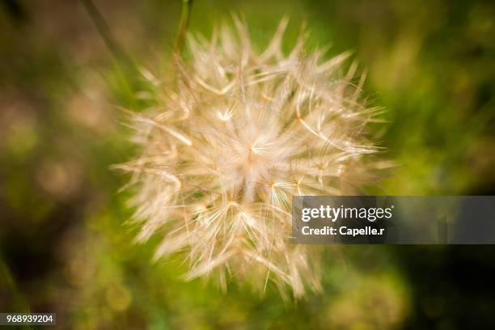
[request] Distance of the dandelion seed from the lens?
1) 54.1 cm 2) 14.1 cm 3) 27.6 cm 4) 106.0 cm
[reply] 2
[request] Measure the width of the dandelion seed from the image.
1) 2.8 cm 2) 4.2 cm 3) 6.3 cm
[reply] 3
